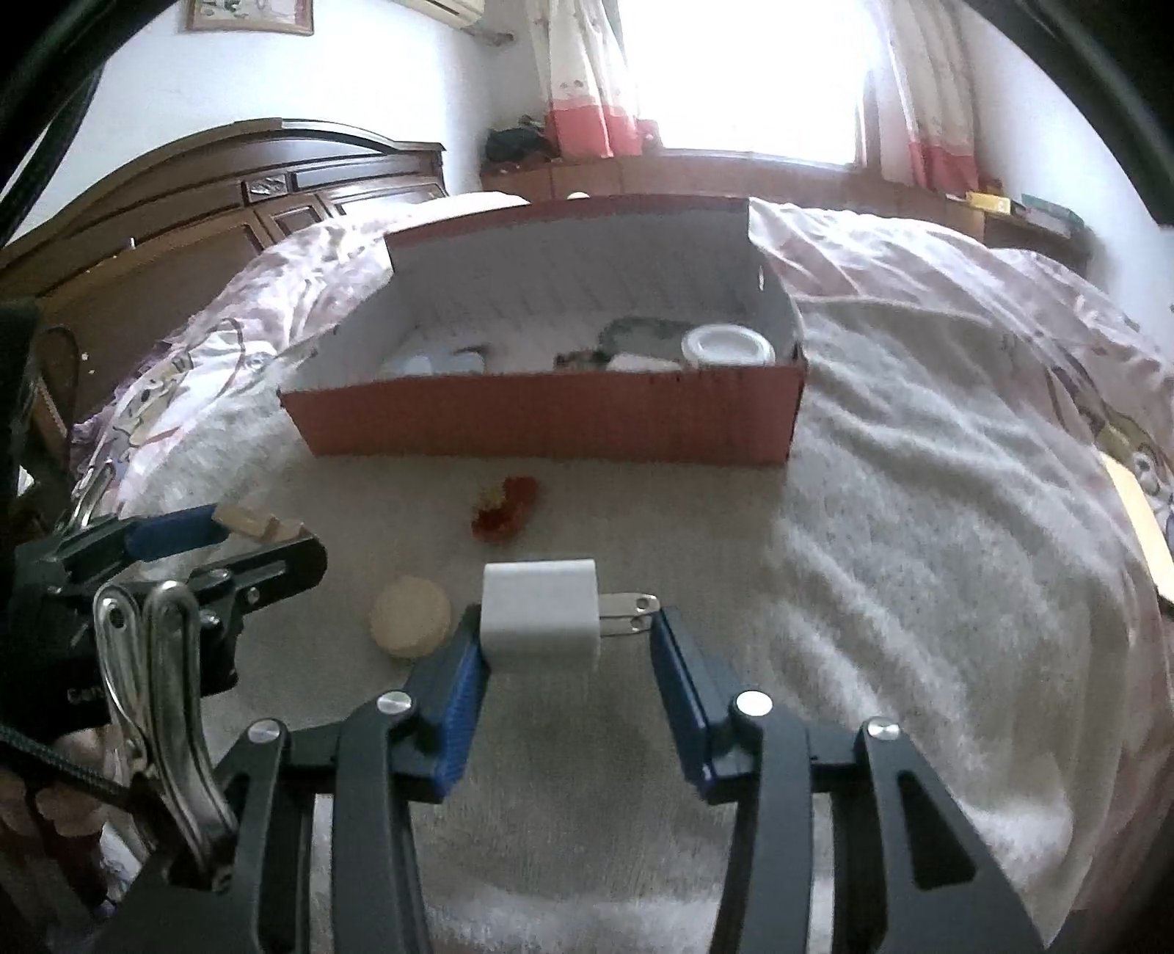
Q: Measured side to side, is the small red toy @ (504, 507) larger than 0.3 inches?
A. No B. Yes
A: B. Yes
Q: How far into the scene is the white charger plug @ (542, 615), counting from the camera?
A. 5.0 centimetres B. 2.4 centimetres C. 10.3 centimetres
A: C. 10.3 centimetres
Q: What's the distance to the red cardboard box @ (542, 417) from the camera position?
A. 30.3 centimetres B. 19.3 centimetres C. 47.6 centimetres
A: B. 19.3 centimetres
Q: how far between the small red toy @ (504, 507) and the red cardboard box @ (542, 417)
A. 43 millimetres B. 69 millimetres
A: A. 43 millimetres
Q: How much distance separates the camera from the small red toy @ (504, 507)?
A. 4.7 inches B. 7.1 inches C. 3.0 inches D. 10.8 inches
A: B. 7.1 inches
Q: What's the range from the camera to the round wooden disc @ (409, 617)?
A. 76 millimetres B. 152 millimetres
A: B. 152 millimetres
